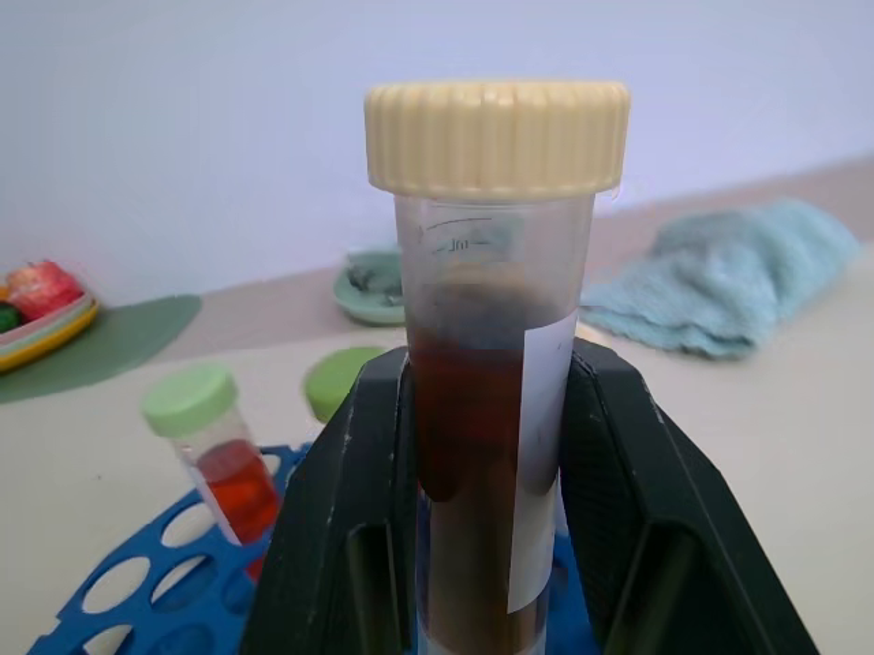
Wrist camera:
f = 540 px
Turn the photo upside down with a half-turn. Is the light green cap seen at column 198, row 395 then to the right or left of the cream cap seen at column 533, row 139? right
Suppose the cream cap seen at column 533, row 139 and the light green cap seen at column 198, row 395 swapped positions. From the camera's view, which side of the cream cap seen at column 533, row 139 would the light green cap seen at column 198, row 395 sit on, left or right? right
Turn the image a quarter turn counterclockwise. Which of the cream cap seen at column 533, row 139 or the light green cap seen at column 198, row 395 would then be further left? the cream cap
